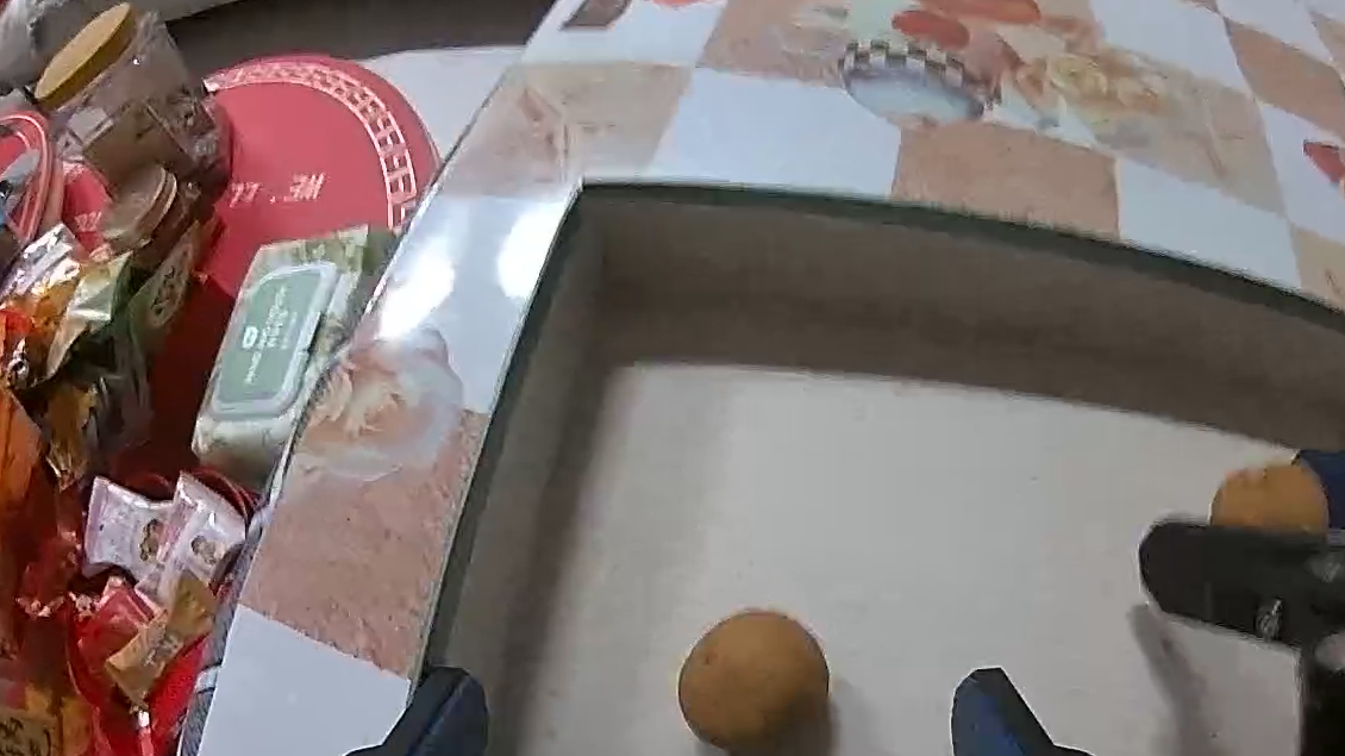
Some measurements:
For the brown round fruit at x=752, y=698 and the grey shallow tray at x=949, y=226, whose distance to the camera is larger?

The grey shallow tray.

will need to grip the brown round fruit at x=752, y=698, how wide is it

2.6 centimetres.

